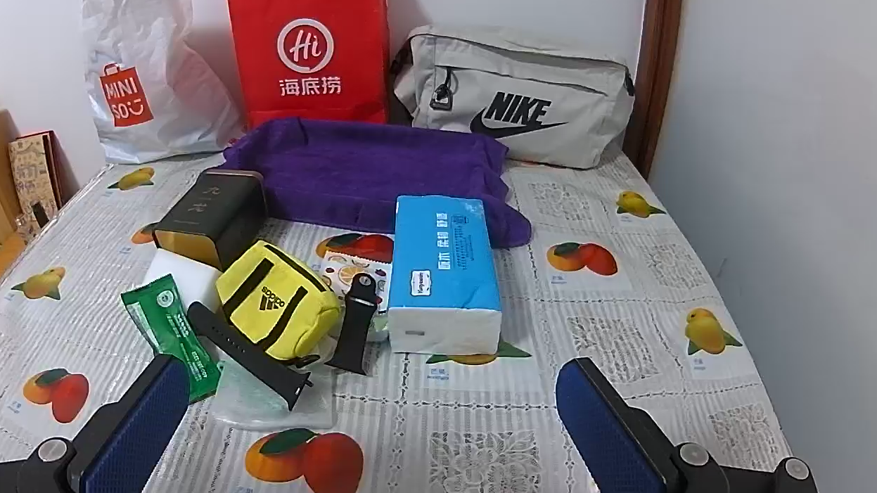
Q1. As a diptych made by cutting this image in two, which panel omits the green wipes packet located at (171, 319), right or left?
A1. right

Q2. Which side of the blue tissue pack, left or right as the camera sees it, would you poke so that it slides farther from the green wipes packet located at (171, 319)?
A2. left

